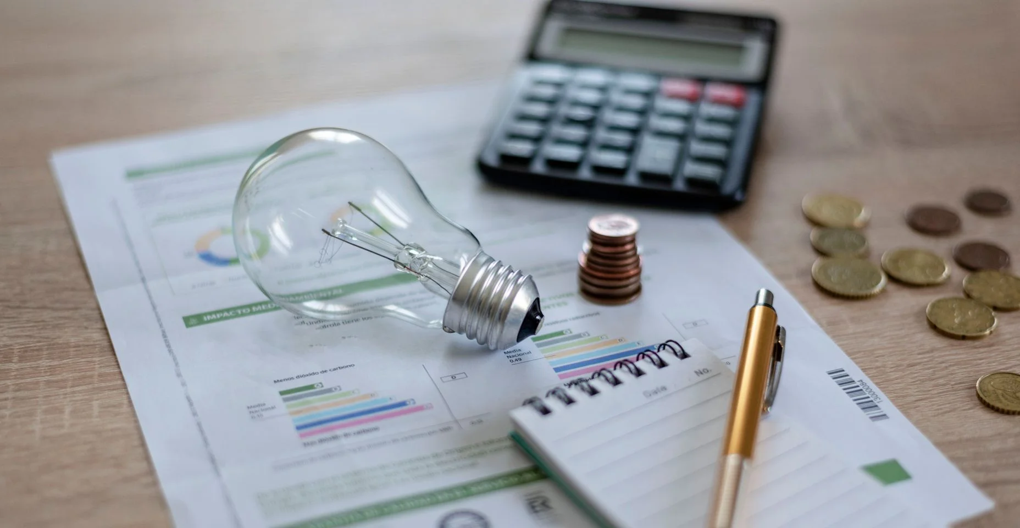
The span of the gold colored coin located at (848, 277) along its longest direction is 23 mm.
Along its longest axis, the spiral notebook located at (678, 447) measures 108 mm.
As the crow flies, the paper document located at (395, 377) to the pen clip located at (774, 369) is 104 mm.
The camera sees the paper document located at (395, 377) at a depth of 411 mm.
